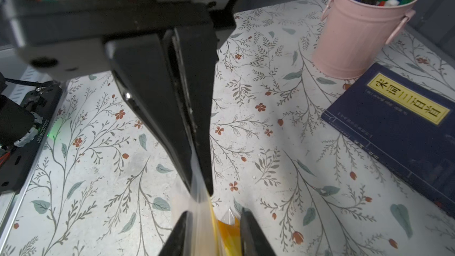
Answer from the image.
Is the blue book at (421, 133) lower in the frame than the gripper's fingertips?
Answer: No.
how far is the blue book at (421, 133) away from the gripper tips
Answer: The blue book at (421, 133) is 29.0 cm away.
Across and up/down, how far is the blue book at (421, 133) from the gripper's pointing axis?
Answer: Move the gripper 25.4 cm to the right and 2.9 cm down.
